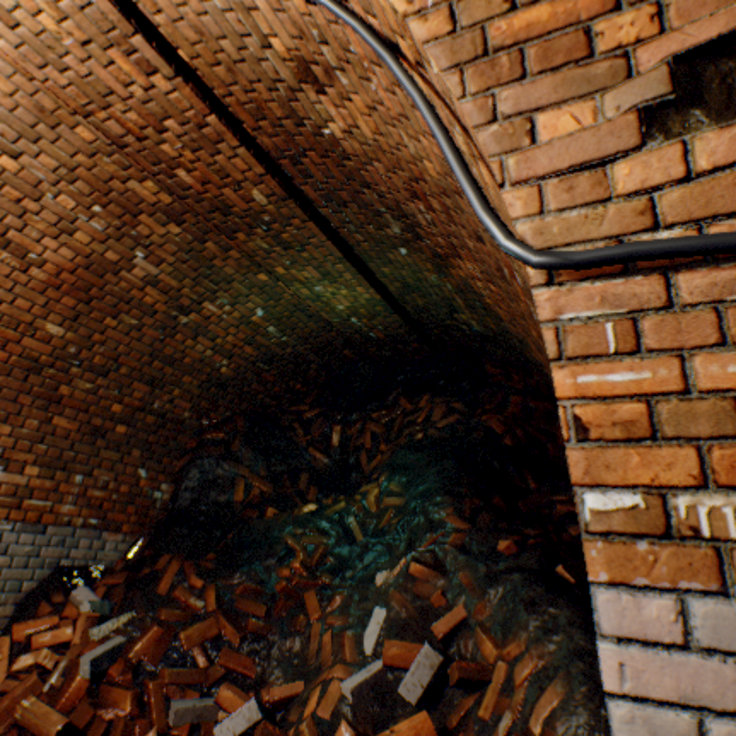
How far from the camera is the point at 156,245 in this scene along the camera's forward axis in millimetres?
4518

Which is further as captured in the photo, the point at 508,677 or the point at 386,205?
the point at 386,205

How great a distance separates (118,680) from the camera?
3692 mm

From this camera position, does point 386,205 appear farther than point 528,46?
Yes

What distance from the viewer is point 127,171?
3.80 metres

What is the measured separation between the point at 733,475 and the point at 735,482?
12mm

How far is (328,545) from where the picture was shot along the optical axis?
4.87 m

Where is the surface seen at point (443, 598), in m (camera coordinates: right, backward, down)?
(0.46, -3.80, 1.48)

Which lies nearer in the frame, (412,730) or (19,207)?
(412,730)

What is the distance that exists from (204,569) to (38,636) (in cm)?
123

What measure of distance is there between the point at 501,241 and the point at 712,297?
0.45 m

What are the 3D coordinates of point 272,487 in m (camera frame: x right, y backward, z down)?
(-1.14, -6.41, 1.36)

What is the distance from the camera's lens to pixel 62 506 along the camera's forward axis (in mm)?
4923

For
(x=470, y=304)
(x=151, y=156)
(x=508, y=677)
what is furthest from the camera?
(x=470, y=304)

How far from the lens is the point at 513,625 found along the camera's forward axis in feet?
10.6

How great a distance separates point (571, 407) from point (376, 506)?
435cm

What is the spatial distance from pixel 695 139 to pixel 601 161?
18 centimetres

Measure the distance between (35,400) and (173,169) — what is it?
8.11 feet

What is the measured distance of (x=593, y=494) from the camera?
1223mm

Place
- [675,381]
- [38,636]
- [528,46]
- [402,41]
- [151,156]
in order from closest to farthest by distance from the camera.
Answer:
[675,381] → [528,46] → [402,41] → [151,156] → [38,636]

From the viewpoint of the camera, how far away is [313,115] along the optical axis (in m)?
3.06

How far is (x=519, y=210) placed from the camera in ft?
4.62

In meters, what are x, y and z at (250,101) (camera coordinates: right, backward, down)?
(-0.73, -3.15, -1.64)
